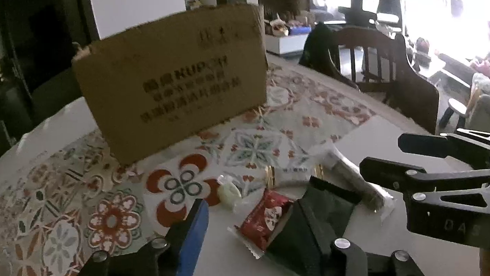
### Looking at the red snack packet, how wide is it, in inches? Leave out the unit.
0.9

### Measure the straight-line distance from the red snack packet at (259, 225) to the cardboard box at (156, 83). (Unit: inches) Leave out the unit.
6.9

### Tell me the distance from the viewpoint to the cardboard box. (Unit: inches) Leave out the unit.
7.9

